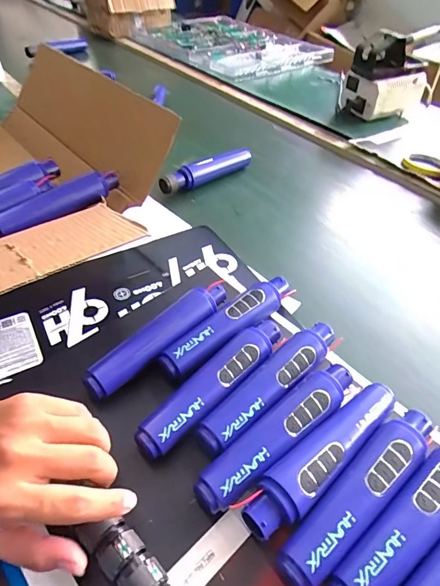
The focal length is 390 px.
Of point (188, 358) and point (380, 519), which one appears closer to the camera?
point (380, 519)

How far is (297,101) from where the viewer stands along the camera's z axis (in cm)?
97.5

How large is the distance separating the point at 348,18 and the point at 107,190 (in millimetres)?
2371

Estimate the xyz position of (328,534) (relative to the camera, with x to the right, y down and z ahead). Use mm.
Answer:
(76, 168, 273)

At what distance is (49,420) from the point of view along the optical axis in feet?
0.881

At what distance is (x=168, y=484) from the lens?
0.324 meters

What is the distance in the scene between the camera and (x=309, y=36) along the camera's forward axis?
7.076ft

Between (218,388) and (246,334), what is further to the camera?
(246,334)

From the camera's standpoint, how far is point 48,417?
27.0 cm

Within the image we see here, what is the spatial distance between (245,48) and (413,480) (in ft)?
4.303

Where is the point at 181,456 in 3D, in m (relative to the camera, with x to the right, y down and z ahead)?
(-0.033, 0.142, 0.338)

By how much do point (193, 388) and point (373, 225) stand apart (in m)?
0.431

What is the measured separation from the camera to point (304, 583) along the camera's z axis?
0.865 feet

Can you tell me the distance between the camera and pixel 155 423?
0.327 metres

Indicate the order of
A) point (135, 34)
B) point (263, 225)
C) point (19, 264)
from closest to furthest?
point (19, 264), point (263, 225), point (135, 34)

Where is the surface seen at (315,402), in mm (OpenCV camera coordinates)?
(83, 96, 342)

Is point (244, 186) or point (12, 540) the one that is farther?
point (244, 186)

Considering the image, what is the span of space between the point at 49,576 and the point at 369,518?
23.3 cm

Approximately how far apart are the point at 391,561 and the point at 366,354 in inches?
9.54

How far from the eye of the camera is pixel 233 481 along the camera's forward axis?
0.298 metres

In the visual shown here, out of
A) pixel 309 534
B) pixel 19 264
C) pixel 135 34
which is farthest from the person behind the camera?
pixel 135 34

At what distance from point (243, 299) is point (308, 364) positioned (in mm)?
96

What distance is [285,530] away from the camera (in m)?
0.287
